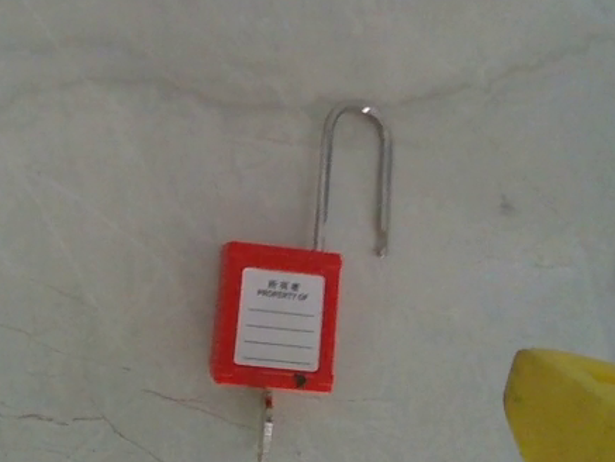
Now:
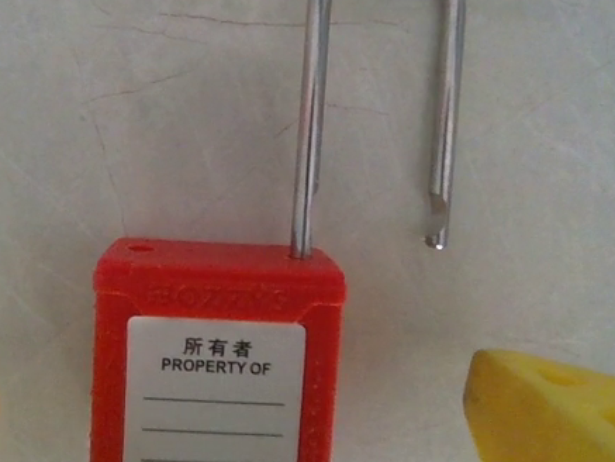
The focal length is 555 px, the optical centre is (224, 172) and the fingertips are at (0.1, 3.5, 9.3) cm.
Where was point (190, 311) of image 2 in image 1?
[271, 267]
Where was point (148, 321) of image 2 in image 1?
[252, 271]
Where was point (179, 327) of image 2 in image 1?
[266, 274]
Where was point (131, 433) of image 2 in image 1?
[241, 326]
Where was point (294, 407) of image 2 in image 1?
[319, 318]
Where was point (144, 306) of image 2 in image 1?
[250, 263]
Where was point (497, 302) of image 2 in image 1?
[413, 289]
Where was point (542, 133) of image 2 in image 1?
[431, 206]
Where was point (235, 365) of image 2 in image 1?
[291, 295]
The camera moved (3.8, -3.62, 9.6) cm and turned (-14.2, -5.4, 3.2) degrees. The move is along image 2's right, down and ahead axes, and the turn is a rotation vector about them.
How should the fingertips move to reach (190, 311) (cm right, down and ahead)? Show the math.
Same point in image 1: (271, 267)
Lens distortion: small
Corrected for the turn = (271, 267) rotated by (14.2, 5.4, -3.2) degrees = (325, 124)
Parallax in y = 124 - 311 = -187 px
Pixels from centre = 124 - 172 = -48 px
Depth = (focal length · move down - pixels from centre · move ahead) / parallax = (555 · (-3.62) - (-48) · 9.6) / (-187) = (-2009.1 - (-460.8)) / (-187) = -1548.3 / (-187) = 8.3 cm
Right of the camera = (x - centre x) · depth / focal length = (190 - 224) · 8.3 / 555 = -0.5 cm
Down from the camera = (y - centre y) · depth / focal length = (311 - 172) · 8.3 / 555 = 2.1 cm
From the fingertips = (right, down, depth) - fingertips = (-0.5, 2.1, 8.3) - (0.1, 3.5, 9.3) = (-0.6, -1.4, -1.0) cm
Would the fingertips close on that exact spot? maybe
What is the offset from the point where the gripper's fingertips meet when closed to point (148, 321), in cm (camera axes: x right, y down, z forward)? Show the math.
Same point in image 1: (252, 271)
Lens distortion: small
Corrected for the turn = (252, 271) rotated by (14.2, 5.4, -3.2) degrees = (306, 129)
Parallax in y = 129 - 321 = -192 px
Pixels from centre = 129 - 172 = -43 px
Depth = (focal length · move down - pixels from centre · move ahead) / parallax = (555 · (-3.62) - (-43) · 9.6) / (-192) = (-2009.1 - (-412.8)) / (-192) = -1596.3 / (-192) = 8.3 cm
Right of the camera = (x - centre x) · depth / focal length = (148 - 224) · 8.3 / 555 = -1.1 cm
Down from the camera = (y - centre y) · depth / focal length = (321 - 172) · 8.3 / 555 = 2.2 cm
From the fingertips = (right, down, depth) - fingertips = (-1.1, 2.2, 8.3) - (0.1, 3.5, 9.3) = (-1.2, -1.3, -1.0) cm
Would the fingertips close on that exact spot? maybe
